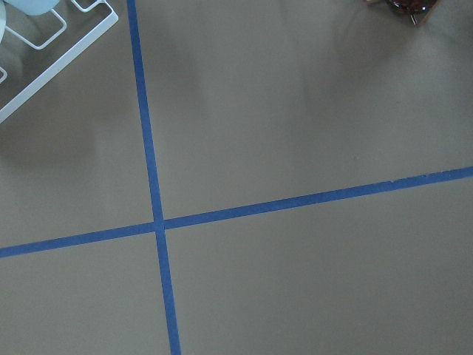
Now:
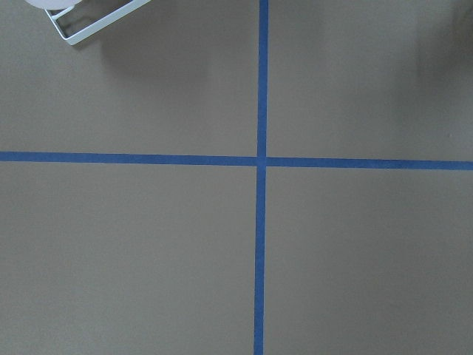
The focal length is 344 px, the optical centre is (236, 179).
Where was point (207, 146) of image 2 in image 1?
[103, 220]
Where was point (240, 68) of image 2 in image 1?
[125, 136]
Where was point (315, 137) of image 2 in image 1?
[210, 189]
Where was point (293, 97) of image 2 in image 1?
[181, 153]
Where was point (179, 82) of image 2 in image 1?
[68, 163]
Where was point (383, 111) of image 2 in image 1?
[277, 148]
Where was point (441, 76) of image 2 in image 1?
[333, 98]
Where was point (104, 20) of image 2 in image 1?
out of view
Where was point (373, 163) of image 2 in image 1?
[278, 205]
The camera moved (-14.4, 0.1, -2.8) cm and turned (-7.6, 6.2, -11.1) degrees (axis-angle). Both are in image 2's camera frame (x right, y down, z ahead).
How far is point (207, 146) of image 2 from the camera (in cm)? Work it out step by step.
Same point in image 1: (103, 220)
Lens distortion: small
With the camera's turn undone = (103, 220) rotated by (7.6, -6.2, 11.1) degrees = (57, 144)
Disparity in x = 57 - 207 = -150 px
Pixels from centre = 57 - 236 = -179 px
Depth = (focal length × move right - pixels from centre × move ahead) / disparity = (344 × (-14.4) - (-179) × (-2.8)) / (-150) = (-4953.6 - 501.2) / (-150) = -5454.8 / (-150) = 36.4 cm
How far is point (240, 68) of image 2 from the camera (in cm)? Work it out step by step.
Same point in image 1: (125, 136)
Lens distortion: small
With the camera's turn undone = (125, 136) rotated by (7.6, -6.2, 11.1) degrees = (94, 60)
Disparity in x = 94 - 240 = -146 px
Pixels from centre = 94 - 236 = -142 px
Depth = (focal length × move right - pixels from centre × move ahead) / disparity = (344 × (-14.4) - (-142) × (-2.8)) / (-146) = (-4953.6 - 397.6) / (-146) = -5351.2 / (-146) = 36.7 cm
